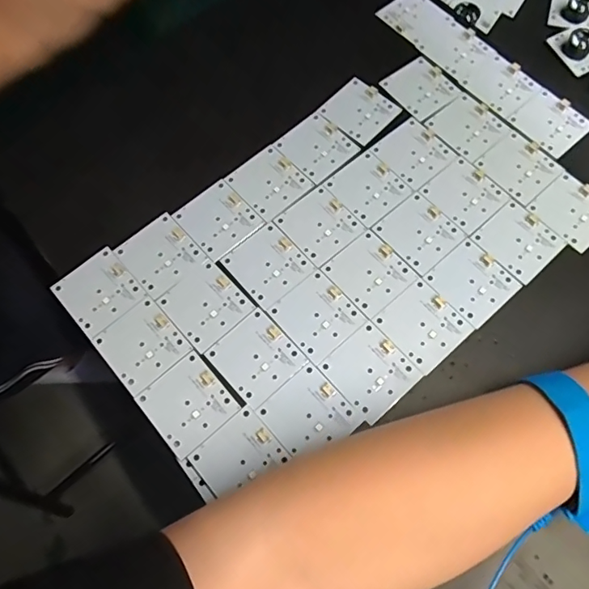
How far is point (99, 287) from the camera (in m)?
0.298
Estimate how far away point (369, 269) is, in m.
0.304
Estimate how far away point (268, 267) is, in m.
0.306
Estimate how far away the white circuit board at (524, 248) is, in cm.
31.3
